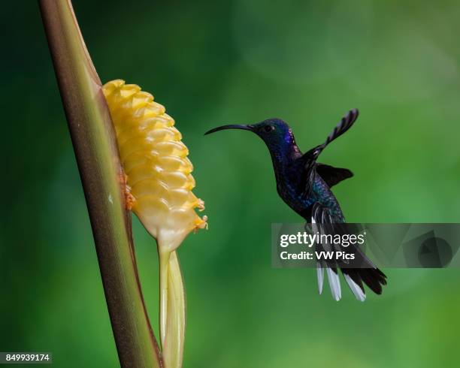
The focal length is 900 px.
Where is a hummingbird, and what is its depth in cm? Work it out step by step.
Position in the image: (314, 196)
Endpoints: (275, 118), (365, 297)
Apparent size = sqrt((365 - 275)**2 + (297 - 118)**2) = 200 px
Real size ~ 12.6 cm
Depth = focal length * real size / apparent size = 900 * 12.6 / 200 = 56.7 cm
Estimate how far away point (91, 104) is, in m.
0.402
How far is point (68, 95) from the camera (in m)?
0.397
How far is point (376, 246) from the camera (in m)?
0.674
